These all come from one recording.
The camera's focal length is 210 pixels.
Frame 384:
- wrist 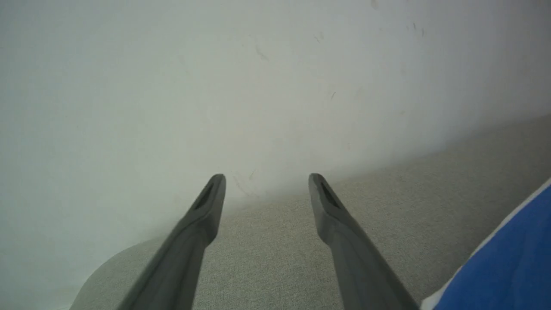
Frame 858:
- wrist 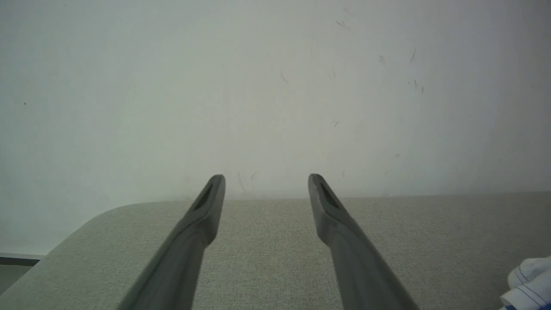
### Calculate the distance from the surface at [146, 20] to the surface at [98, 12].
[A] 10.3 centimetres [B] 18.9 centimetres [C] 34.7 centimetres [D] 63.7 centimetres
A

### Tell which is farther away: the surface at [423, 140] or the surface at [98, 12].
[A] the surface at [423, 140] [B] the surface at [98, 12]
A

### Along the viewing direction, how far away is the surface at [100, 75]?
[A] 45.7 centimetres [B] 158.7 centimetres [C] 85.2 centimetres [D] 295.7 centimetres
A

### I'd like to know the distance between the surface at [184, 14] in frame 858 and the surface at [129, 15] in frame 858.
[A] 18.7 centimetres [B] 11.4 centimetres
B

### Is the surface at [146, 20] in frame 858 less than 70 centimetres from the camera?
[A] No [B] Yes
B

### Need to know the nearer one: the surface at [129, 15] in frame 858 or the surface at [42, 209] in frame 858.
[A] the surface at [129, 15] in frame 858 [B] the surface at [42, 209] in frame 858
A

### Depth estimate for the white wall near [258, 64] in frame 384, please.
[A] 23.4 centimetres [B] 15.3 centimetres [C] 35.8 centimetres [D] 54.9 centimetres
C

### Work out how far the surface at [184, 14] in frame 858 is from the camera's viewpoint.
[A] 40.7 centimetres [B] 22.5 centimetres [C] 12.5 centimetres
A

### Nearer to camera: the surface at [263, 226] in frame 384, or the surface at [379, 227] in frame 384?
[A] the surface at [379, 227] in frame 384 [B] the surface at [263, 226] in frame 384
A

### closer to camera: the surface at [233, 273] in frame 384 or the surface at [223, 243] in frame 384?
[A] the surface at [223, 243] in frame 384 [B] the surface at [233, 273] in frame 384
B

